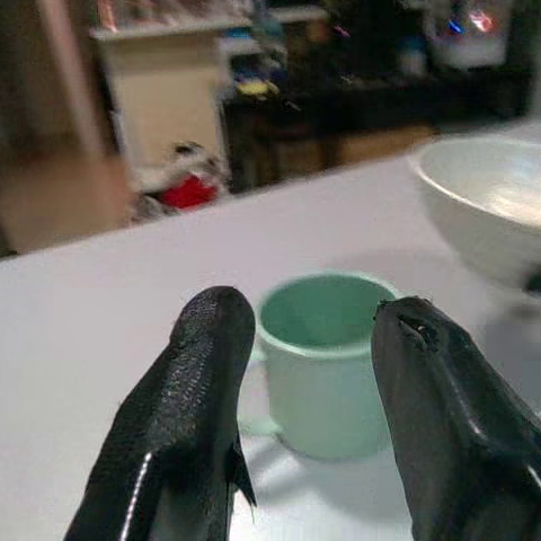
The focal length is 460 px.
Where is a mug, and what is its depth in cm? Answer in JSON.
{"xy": [326, 362], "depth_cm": 23.5}
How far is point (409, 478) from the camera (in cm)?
7.7
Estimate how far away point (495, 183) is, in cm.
35.6
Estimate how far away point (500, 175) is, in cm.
35.6
